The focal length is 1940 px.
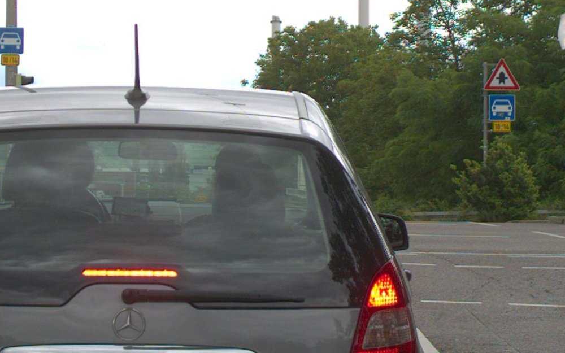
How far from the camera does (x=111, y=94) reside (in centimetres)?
588

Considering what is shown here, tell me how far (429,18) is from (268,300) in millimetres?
69222

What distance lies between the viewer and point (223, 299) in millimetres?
5179

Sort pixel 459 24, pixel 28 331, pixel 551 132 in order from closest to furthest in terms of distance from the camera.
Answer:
1. pixel 28 331
2. pixel 551 132
3. pixel 459 24

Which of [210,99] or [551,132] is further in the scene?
[551,132]

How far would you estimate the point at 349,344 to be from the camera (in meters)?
5.12

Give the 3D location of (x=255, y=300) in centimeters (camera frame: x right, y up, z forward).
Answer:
(-8, -33, 526)

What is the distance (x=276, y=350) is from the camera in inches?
200

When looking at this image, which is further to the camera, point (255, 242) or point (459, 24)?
point (459, 24)

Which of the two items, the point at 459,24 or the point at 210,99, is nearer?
the point at 210,99

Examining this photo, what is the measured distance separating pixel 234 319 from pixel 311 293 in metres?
0.27

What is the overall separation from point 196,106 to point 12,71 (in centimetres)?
3817

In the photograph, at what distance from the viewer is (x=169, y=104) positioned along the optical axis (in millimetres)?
5535

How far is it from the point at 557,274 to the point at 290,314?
14225 mm

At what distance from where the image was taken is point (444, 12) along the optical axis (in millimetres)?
75154

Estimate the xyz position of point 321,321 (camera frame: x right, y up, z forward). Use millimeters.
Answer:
(103, -381, 5122)

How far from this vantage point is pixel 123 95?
6.09m

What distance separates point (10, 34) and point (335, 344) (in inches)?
1513

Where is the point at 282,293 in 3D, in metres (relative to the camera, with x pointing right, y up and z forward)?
(0.00, -0.31, 5.26)

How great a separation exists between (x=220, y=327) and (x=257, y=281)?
15.9 inches

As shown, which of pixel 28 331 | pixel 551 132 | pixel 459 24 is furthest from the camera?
pixel 459 24

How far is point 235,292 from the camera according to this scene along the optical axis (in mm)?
5147

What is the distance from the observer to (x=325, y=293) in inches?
206
